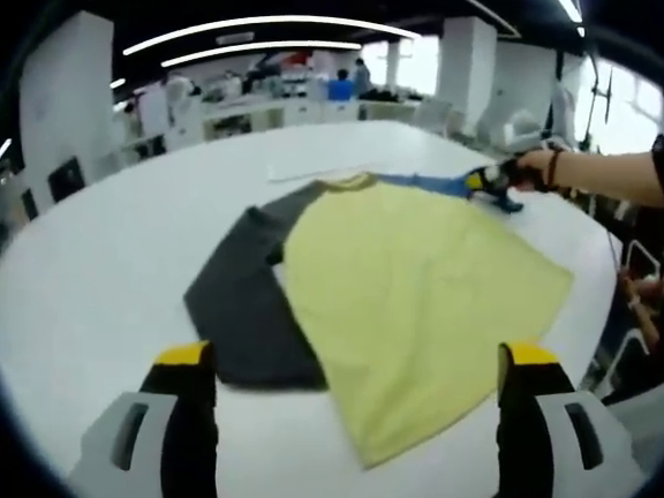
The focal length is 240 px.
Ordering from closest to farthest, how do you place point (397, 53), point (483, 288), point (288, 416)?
point (288, 416) < point (483, 288) < point (397, 53)

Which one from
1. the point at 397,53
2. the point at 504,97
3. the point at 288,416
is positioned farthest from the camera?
the point at 397,53

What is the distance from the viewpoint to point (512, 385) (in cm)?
6.1

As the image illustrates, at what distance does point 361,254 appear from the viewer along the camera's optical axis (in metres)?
0.29

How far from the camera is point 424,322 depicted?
0.21m

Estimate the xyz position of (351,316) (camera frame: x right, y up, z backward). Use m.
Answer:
(0.017, -0.062, -0.219)

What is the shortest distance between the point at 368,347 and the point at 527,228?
0.37 metres

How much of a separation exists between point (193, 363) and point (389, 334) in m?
0.16

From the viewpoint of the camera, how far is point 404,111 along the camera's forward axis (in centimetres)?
249.8

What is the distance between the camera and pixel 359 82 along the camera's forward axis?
154.01 inches

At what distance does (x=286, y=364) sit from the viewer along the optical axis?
0.579 ft

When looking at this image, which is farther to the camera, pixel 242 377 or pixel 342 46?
pixel 342 46

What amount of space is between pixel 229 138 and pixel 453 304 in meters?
0.97

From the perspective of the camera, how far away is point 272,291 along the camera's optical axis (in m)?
0.24

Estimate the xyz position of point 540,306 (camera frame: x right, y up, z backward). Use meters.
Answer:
(0.242, -0.070, -0.205)

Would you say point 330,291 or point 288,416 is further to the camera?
point 330,291

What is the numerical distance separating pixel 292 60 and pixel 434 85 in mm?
3425

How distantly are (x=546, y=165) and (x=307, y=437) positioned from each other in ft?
1.47

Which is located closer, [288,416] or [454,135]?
[288,416]

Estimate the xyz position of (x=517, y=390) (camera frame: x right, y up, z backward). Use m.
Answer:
(0.063, -0.051, -0.057)

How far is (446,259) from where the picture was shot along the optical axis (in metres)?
0.28

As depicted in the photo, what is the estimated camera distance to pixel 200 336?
19.7cm

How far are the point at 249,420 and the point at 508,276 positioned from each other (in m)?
0.32
